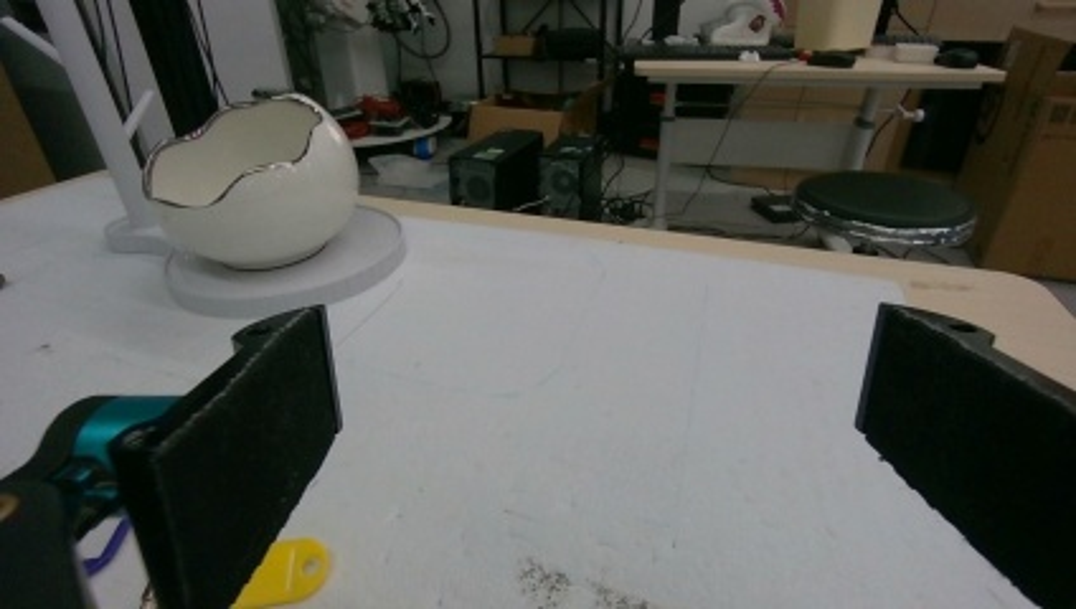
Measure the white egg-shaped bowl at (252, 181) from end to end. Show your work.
Actual span: about 12.4 cm
Edge pixels: (159, 218), (352, 154)
Span in the image = sqrt((352 - 159)^2 + (218 - 154)^2) = 203 px
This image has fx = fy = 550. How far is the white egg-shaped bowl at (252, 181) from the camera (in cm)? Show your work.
Depth = focal length * actual span / span in the image = 550 * 12.4 / 203 = 33.6 cm
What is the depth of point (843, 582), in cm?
19.3
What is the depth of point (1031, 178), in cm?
153.7
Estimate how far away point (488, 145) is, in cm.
177.3
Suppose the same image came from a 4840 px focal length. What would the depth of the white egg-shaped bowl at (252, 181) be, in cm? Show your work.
Depth = focal length * actual span / span in the image = 4840 * 12.4 / 203 = 295.6 cm
